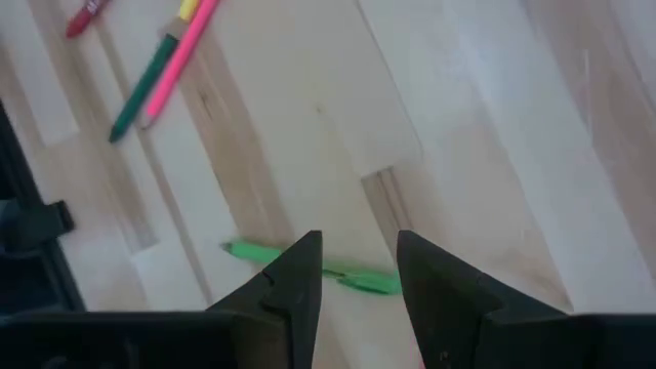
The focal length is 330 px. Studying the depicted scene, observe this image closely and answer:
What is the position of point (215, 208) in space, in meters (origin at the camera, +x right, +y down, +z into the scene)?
(-0.078, 0.015, 0.229)

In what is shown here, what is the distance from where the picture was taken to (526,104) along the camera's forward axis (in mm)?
192

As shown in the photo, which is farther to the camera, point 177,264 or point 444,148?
point 177,264

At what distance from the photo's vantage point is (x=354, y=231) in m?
0.213

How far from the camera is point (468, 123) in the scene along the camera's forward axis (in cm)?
19.8

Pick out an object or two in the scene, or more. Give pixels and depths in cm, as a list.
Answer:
- green marker (368, 282): 21.0 cm

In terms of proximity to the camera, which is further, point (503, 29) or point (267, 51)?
point (267, 51)

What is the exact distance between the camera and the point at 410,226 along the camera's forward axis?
8.12 inches

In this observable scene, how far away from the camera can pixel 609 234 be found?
0.187 m

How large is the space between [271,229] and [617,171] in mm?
207

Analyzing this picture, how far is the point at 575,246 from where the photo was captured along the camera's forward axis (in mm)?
191

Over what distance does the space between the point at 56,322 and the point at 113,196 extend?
0.802ft

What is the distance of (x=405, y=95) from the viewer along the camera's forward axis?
0.203 m

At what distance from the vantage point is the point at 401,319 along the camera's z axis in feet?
0.689

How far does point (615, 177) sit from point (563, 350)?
0.645 feet

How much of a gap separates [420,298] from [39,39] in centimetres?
32.0

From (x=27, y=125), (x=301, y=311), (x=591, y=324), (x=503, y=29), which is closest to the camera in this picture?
(x=591, y=324)

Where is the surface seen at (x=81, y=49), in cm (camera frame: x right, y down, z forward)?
(-18.0, -10.0, 24.1)
